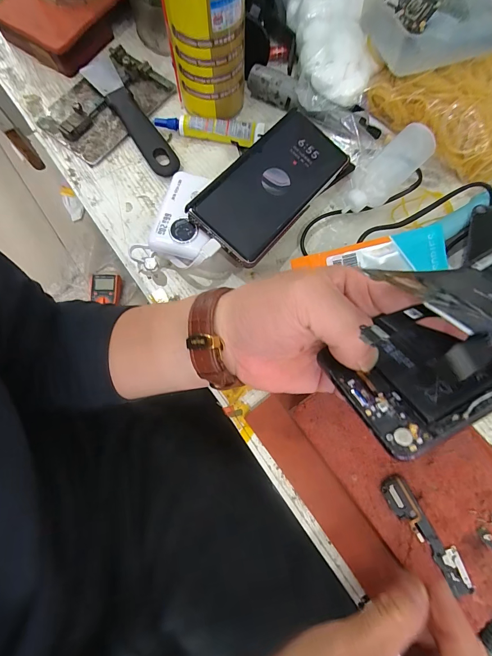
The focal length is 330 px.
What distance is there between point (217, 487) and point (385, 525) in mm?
193

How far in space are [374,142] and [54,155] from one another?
331 millimetres

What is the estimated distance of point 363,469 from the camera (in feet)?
0.773

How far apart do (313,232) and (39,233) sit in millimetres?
1283

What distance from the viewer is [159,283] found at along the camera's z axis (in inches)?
12.27

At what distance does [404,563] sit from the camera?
22.2cm

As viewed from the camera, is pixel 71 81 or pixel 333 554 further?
pixel 71 81

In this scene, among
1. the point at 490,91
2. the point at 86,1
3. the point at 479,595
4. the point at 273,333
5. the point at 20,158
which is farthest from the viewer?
the point at 20,158

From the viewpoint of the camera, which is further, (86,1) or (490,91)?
(86,1)

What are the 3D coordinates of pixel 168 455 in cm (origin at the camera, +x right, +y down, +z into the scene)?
(-9.1, 15.0, 38.7)

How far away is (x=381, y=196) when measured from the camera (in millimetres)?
292

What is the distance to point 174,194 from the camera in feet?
0.988

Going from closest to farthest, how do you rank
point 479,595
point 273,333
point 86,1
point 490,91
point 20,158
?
point 273,333 < point 479,595 < point 490,91 < point 86,1 < point 20,158

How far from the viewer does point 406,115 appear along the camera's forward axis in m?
0.304

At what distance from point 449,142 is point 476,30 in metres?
0.079

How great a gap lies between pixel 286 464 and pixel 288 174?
0.253 m

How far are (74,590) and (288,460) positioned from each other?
0.239 metres

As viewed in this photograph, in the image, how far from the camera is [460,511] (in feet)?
0.752

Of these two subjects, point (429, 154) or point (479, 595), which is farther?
point (429, 154)

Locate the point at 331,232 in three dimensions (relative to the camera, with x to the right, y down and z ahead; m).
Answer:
(0.081, -0.091, 0.314)

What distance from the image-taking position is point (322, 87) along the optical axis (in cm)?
31.6

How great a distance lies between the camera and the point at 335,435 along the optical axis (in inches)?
9.51

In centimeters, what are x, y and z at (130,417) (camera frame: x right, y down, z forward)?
(-14.2, 10.9, 40.4)
